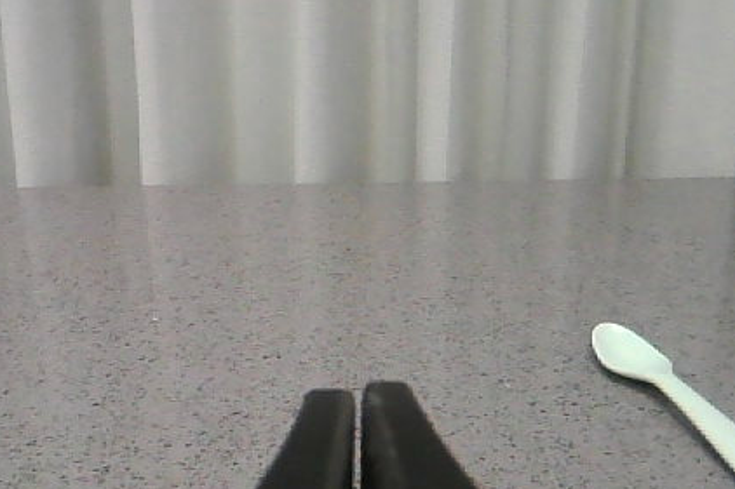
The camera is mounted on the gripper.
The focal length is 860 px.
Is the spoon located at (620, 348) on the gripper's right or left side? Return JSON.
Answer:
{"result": "right"}
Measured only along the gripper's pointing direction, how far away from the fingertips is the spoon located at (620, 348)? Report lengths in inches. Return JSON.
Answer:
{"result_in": 11.2}
